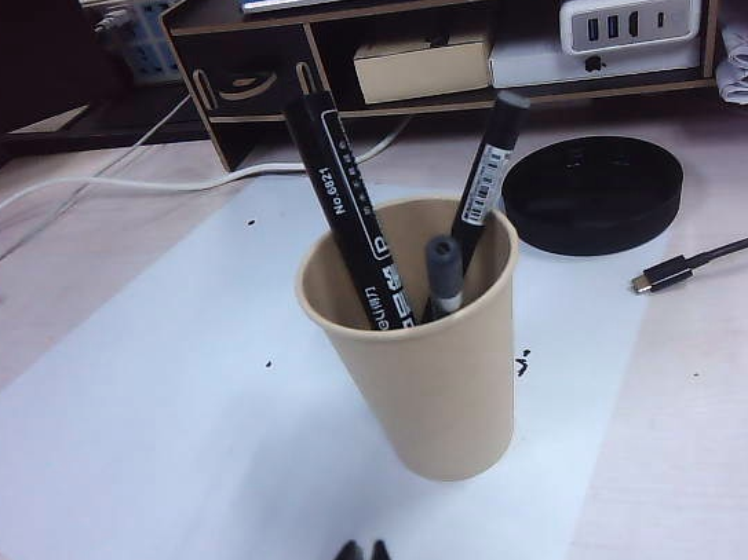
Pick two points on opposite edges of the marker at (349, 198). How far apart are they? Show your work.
Physical span ≈ 1.7 cm
Edge pixels: (322, 209), (367, 191)
Span in pixels = √((367 - 322)² + (209 - 191)²) = 48 px
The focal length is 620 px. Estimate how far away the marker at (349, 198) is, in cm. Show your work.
Depth = focal length · physical span / span in pixels = 620 · 1.7 / 48 = 22.0 cm
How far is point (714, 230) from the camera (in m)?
0.331
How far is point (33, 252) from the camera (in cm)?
46.3
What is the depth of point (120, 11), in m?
0.644
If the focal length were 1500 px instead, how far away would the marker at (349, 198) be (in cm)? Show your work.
Depth = focal length · physical span / span in pixels = 1500 · 1.7 / 48 = 53.1 cm
